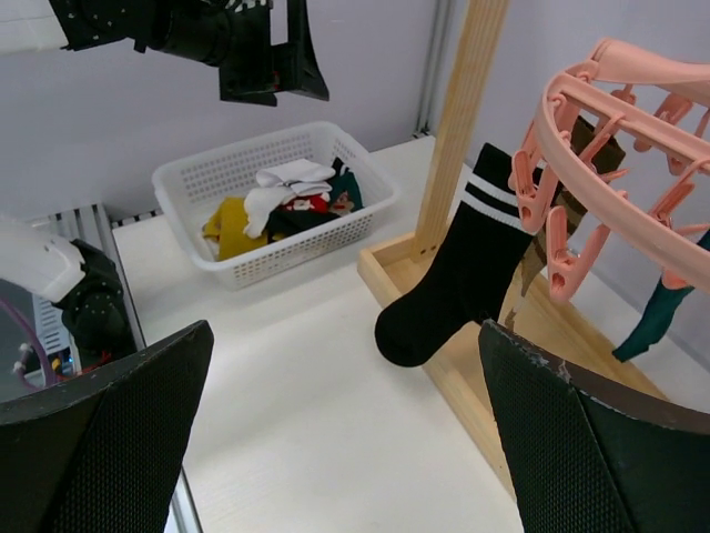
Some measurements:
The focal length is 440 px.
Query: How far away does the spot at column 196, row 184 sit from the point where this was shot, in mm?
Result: 760 millimeters
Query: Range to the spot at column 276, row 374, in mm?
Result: 594 millimeters
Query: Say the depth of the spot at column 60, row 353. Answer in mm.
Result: 594 millimeters
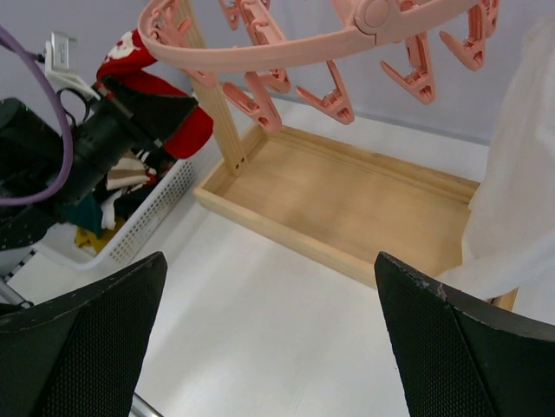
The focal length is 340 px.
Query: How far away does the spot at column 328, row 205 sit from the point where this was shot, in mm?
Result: 659 millimeters
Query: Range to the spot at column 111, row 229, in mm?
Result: 674 millimeters
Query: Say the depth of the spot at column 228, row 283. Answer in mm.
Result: 609 millimeters
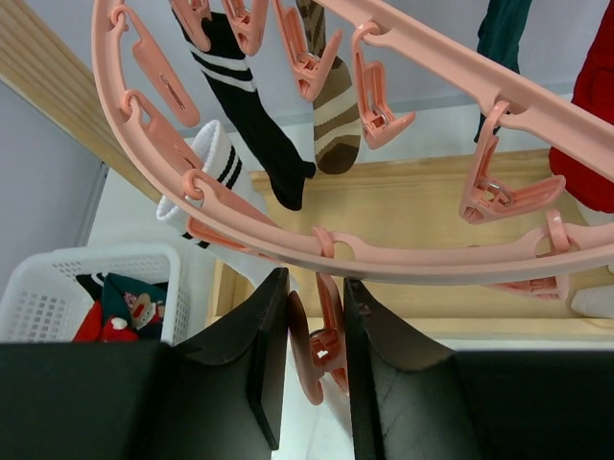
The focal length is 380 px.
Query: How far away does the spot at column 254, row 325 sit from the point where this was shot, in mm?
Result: 90 millimeters
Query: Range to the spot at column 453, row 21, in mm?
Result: 503 millimeters
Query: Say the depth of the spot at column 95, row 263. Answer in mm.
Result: 522 millimeters
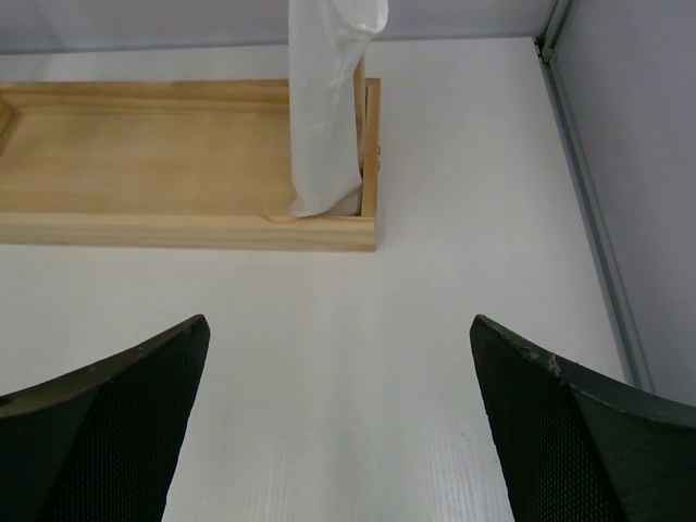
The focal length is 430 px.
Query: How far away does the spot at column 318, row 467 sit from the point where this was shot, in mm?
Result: 403 millimeters
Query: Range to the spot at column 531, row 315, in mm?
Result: 459 millimeters
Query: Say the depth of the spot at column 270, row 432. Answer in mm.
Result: 419 millimeters
